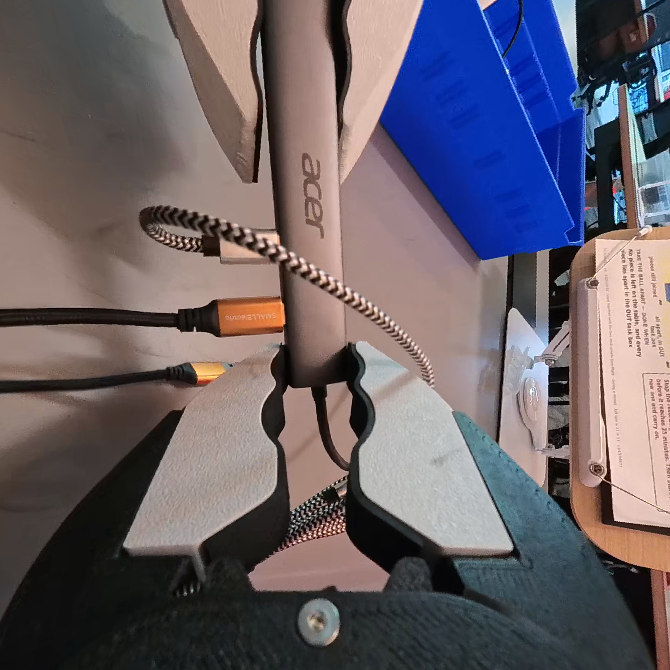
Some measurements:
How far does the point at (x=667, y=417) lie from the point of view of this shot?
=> Around 34.3 cm.
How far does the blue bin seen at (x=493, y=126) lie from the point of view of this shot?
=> Around 31.8 cm.
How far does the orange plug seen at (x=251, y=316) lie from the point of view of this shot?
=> Around 11.4 cm.
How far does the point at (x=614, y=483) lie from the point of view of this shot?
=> Around 33.0 cm.
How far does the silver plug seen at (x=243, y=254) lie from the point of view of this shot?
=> Around 10.9 cm.
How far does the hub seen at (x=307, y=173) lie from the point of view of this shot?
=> Around 11.6 cm.
